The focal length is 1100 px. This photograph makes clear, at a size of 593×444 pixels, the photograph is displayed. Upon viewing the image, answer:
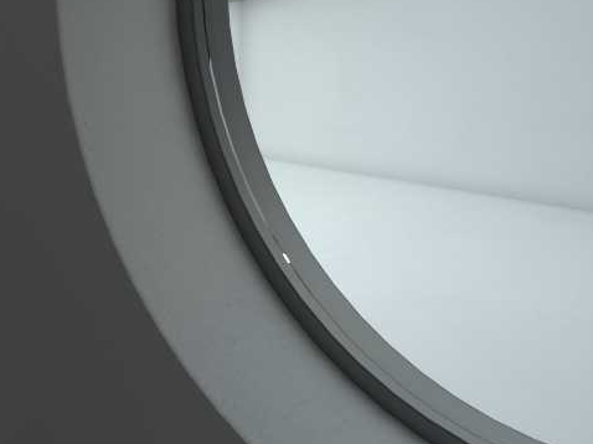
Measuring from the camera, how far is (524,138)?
21321 millimetres

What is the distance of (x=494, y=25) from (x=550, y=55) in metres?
1.23

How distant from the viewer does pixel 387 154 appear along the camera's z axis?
2187 centimetres

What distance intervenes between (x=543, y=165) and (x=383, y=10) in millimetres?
4393

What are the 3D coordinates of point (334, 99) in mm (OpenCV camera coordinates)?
(761, -2454, 21944)

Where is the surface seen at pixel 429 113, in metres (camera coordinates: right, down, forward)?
(2.65, -2.16, 21.69)

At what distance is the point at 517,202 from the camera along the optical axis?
2134 centimetres

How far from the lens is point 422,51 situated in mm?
21578

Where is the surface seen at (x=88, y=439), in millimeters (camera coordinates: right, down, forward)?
(-312, 327, 1700)

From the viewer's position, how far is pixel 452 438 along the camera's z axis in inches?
65.0

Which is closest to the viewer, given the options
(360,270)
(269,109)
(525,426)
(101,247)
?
(101,247)

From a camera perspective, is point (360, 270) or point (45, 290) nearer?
point (45, 290)

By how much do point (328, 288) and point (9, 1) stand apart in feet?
57.6

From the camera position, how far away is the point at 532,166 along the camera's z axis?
2131cm

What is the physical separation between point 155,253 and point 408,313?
1877 centimetres

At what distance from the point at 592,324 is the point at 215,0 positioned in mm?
8823

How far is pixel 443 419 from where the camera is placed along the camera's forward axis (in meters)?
1.68

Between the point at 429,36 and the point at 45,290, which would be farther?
the point at 429,36

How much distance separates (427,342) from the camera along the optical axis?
784 inches

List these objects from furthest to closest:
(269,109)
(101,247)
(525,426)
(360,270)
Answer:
(269,109) > (360,270) > (525,426) > (101,247)

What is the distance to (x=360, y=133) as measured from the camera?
21922 millimetres

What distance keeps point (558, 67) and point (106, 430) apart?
20.4 metres

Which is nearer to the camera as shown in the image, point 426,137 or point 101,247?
point 101,247
